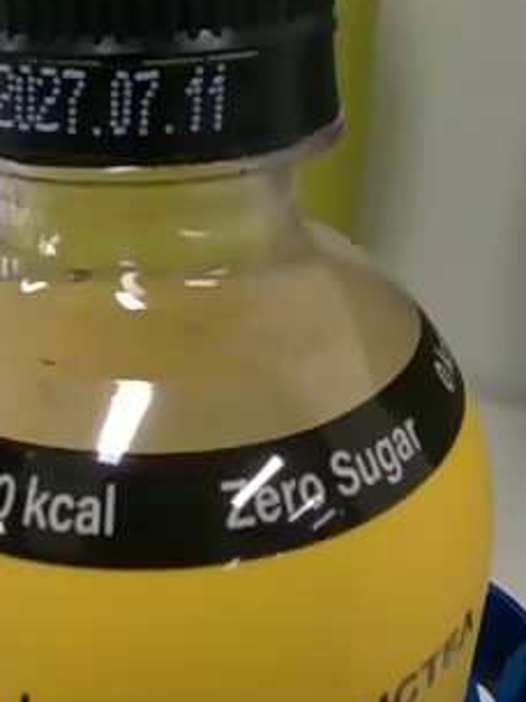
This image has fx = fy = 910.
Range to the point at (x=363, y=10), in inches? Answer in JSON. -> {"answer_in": 9.3}
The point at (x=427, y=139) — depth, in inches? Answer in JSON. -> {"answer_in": 13.8}
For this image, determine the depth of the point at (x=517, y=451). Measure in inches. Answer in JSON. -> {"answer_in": 14.4}
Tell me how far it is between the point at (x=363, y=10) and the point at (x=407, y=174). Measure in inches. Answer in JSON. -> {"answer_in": 5.1}
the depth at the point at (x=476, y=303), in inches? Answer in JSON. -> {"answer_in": 15.0}
